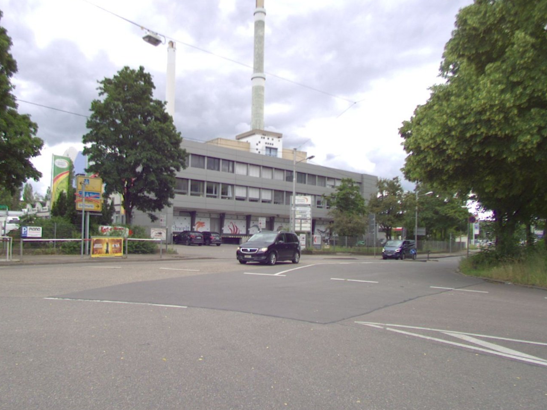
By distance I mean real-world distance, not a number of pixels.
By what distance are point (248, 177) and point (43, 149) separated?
130 ft

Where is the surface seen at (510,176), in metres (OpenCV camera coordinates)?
(10.18, -1.19, 20.31)

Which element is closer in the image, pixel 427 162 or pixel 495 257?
pixel 427 162

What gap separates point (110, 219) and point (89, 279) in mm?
14035

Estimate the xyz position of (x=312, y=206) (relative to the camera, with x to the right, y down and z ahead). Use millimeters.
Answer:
(3606, 118, 41953)

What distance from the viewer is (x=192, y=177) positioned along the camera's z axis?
171 feet

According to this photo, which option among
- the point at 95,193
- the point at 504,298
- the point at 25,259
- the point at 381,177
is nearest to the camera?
the point at 504,298

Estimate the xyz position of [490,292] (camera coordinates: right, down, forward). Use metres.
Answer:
(6.07, 2.42, 13.04)

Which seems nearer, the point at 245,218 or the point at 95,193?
the point at 95,193

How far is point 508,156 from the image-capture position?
16.4 metres

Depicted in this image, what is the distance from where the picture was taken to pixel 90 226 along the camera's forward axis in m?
22.4

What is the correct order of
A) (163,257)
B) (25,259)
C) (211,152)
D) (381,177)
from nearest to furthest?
(25,259) < (163,257) < (211,152) < (381,177)

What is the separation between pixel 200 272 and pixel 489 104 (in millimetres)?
11033

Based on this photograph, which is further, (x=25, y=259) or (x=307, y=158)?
(x=307, y=158)

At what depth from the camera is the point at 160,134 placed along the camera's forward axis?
2514cm

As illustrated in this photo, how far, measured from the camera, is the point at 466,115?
53.6ft

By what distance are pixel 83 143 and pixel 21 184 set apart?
528cm

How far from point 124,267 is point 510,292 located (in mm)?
12528

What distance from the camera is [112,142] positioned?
24.1 metres

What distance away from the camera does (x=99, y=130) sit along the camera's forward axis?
1000 inches

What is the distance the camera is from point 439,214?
256 ft

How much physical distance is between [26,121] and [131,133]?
5.82 m

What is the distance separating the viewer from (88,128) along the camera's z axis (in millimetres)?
24549
